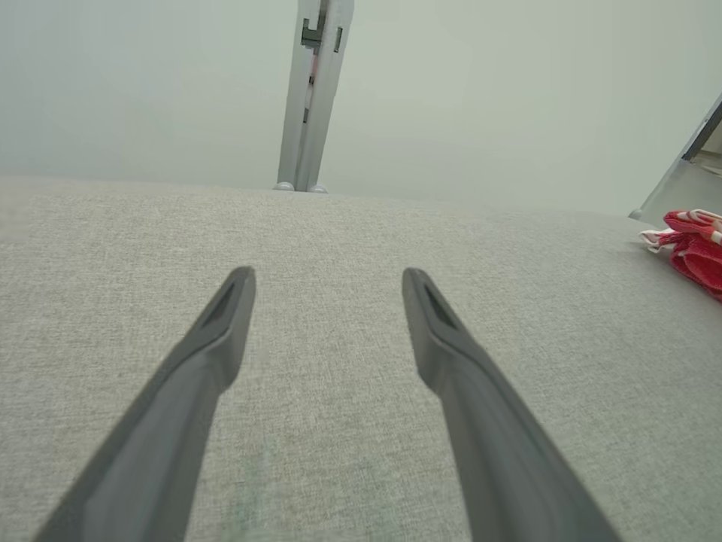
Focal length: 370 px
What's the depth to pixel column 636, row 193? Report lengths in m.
1.039 m
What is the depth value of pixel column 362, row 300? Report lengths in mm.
244 mm
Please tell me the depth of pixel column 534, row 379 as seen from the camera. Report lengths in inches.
9.0 in
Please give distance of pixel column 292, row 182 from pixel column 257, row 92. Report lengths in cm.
16.9 cm
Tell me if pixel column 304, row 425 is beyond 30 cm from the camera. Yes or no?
no
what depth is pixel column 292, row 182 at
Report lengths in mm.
667 mm
